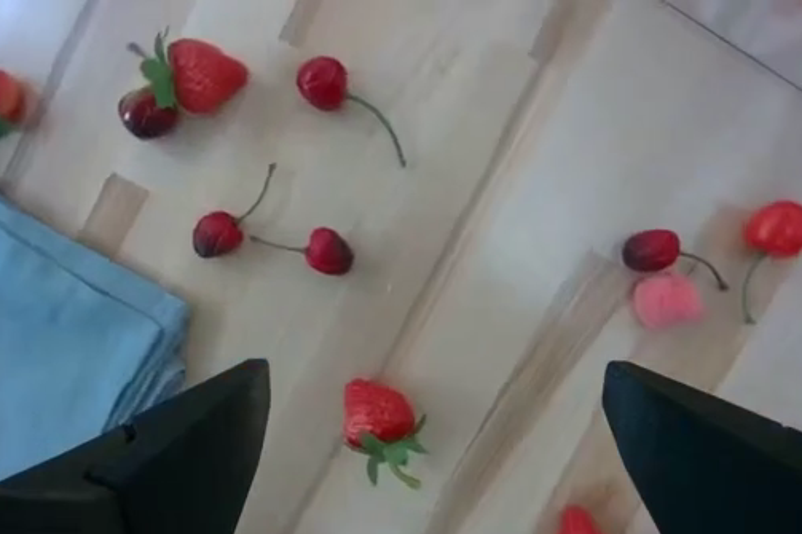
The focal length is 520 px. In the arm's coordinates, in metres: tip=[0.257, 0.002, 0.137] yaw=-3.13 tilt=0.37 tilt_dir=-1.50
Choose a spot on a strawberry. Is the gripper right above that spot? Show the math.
Strawberry: at (380, 418)
Going straight down, the gripper lands at: (421, 338)
Offset right in the picture ≈ -0.019 m
Offset up in the picture ≈ -0.033 m
Picture right, in the arm's axes = (cos(yaw), sin(yaw)) = (cos(-3.13), sin(-3.13)) = (-1.000, -0.012)
Picture up, in the arm's axes = (-sin(yaw), cos(yaw)) = (0.012, -1.000)
Move = offset right · picture right + offset up · picture up = -0.019 · (-1.000, -0.012) + (-0.033) · (0.012, -1.000) = (0.019, 0.033) m
Goal = tip + move = (0.257, 0.002) + (0.019, 0.033) = (0.276, 0.035) m
Distance to move = √(0.019² + 0.033²) = 0.038 m
Lined up (within 0.02 m)? 0.038 ≥ 0.02, so no
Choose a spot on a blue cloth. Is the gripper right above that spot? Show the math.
Blue cloth: at (5, 345)
Going straight down, the gripper lands at: (421, 338)
Offset right in the picture ≈ -0.205 m
Offset up in the picture ≈ -0.003 m
Picture right, in the arm's axes = (cos(yaw), sin(yaw)) = (cos(-3.13), sin(-3.13)) = (-1.000, -0.012)
Picture up, in the arm's axes = (-sin(yaw), cos(yaw)) = (0.012, -1.000)
Move = offset right · picture right + offset up · picture up = -0.205 · (-1.000, -0.012) + (-0.003) · (0.012, -1.000) = (0.205, 0.005) m
Goal = tip + move = (0.257, 0.002) + (0.205, 0.005) = (0.462, 0.007) m
Distance to move = √(0.205² + 0.005²) = 0.205 m
Lined up (within 0.02 m)? 0.205 ≥ 0.02, so no
